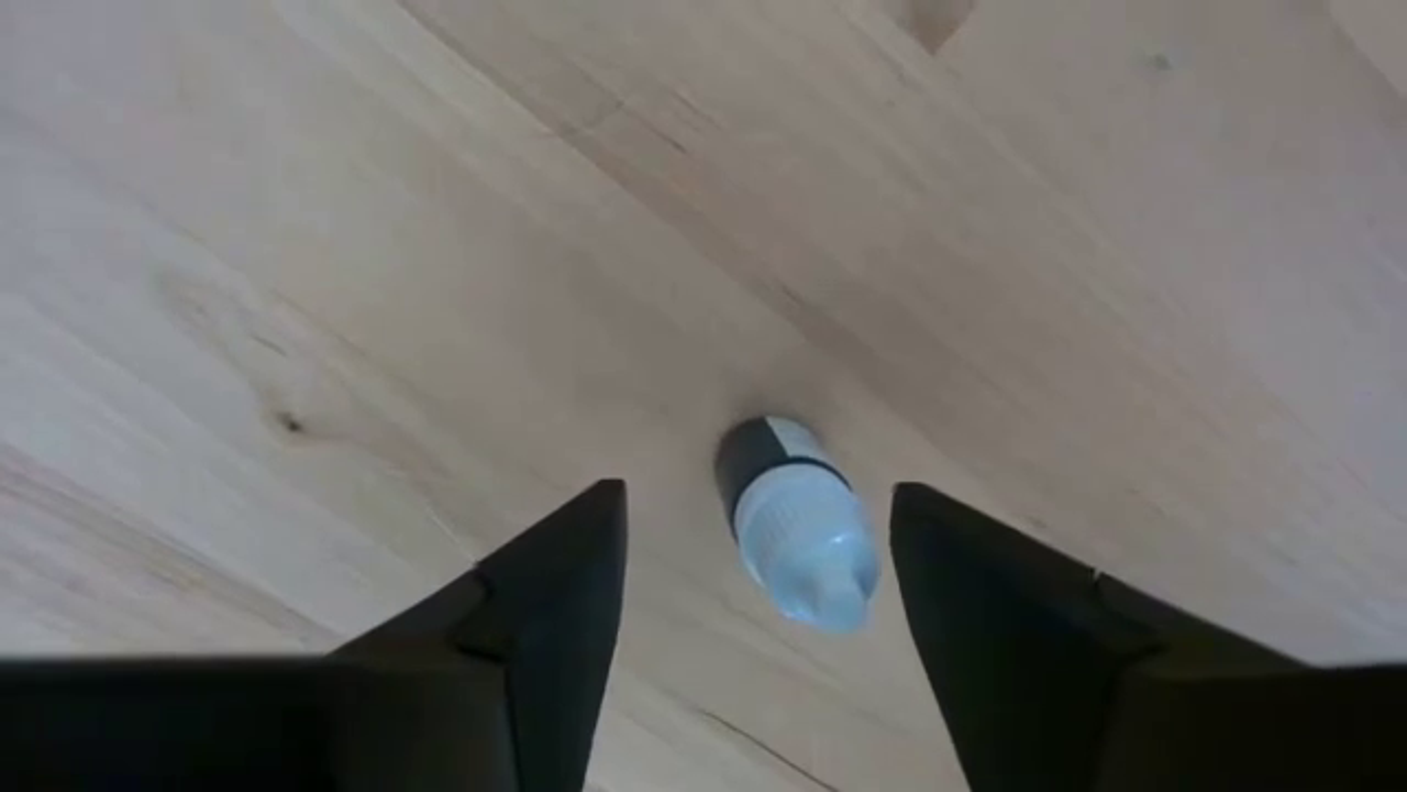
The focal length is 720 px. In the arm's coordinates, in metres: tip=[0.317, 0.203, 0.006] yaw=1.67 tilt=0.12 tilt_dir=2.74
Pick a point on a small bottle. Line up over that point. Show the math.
Small bottle: at (794, 504)
Where the gripper would land: (770, 515)
Error right in the picture ≈ 0.001 m
Error up in the picture ≈ 0.008 m
Picture right, in the arm's axes = (cos(yaw), sin(yaw)) = (cos(1.67), sin(1.67)) = (-0.099, 0.995)
Picture up, in the arm's axes = (-sin(yaw), cos(yaw)) = (-0.995, -0.099)
Move = error right × picture right + error up × picture up = 0.001 × (-0.099, 0.995) + 0.008 × (-0.995, -0.099) = (-0.008, 0.000) m
Target = tip + move = (0.317, 0.203) + (-0.008, 0.000) = (0.309, 0.203) m
Length of the move = √((-0.008)² + 0.000²) = 0.008 m
Lined up before the move (within 0.02 m)? 0.008 < 0.02, so yes
